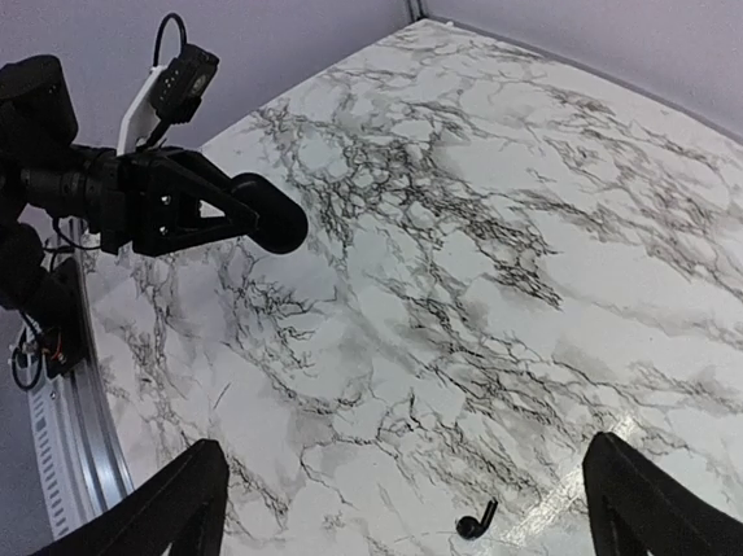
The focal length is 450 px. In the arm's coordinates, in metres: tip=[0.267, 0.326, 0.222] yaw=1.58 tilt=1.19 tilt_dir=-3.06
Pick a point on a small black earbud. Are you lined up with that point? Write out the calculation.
Small black earbud: pixel (471, 529)
Where the gripper would land, going straight down: (468, 531)
Offset right in the picture ≈ 0.002 m
Offset up in the picture ≈ 0.002 m
Picture right, in the arm's axes = (cos(yaw), sin(yaw)) = (cos(1.58), sin(1.58)) = (-0.009, 1.000)
Picture up, in the arm's axes = (-sin(yaw), cos(yaw)) = (-1.000, -0.009)
Move = offset right × picture right + offset up × picture up = 0.002 × (-0.009, 1.000) + 0.002 × (-1.000, -0.009) = (-0.002, 0.002) m
Target = tip + move = (0.267, 0.326) + (-0.002, 0.002) = (0.265, 0.328) m
Length of the move = √((-0.002)² + 0.002²) = 0.003 m
Lined up (within 0.02 m)? 0.003 < 0.02, so yes
